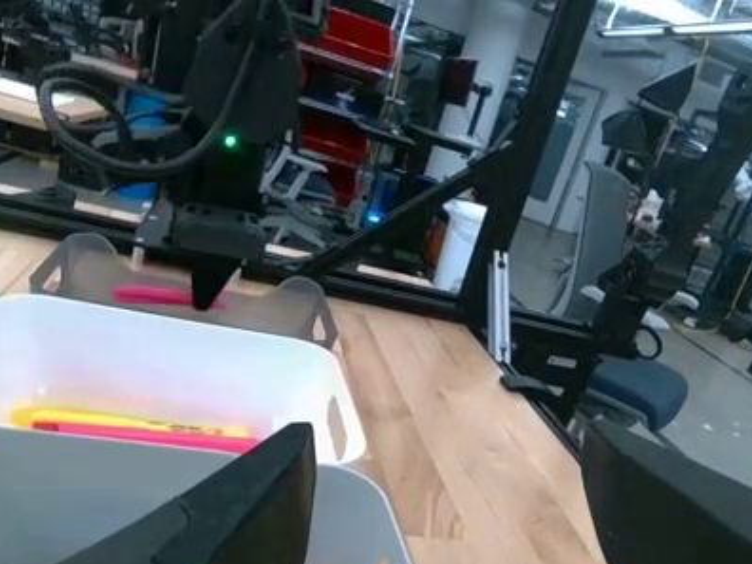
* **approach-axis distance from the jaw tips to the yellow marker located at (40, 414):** 23.1 centimetres
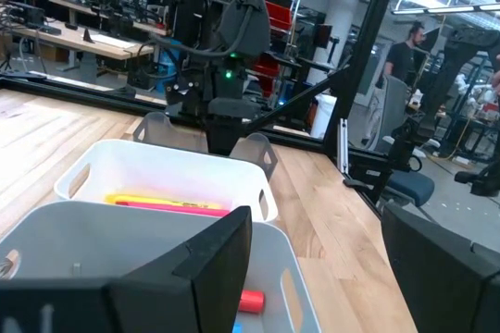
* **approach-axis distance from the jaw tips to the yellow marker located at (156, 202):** 24.7 centimetres
